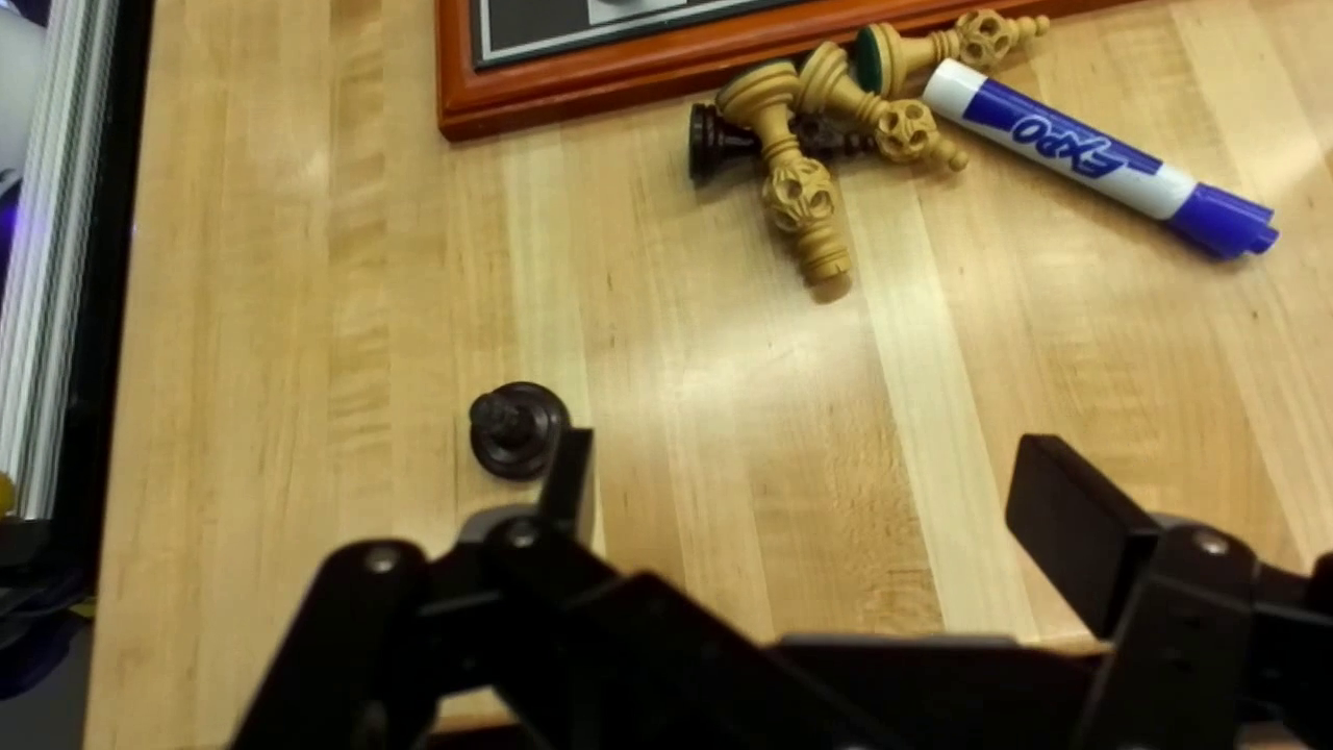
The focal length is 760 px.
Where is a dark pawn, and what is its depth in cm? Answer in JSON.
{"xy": [517, 429], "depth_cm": 26.2}
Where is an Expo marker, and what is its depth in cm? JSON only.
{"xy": [1073, 147], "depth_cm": 25.9}
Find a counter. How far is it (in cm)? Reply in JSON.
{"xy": [260, 364], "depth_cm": 31.2}
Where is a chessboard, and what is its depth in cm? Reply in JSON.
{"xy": [584, 84], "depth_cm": 30.3}
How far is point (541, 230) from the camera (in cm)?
30.6
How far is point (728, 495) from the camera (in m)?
0.265
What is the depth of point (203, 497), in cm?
30.0
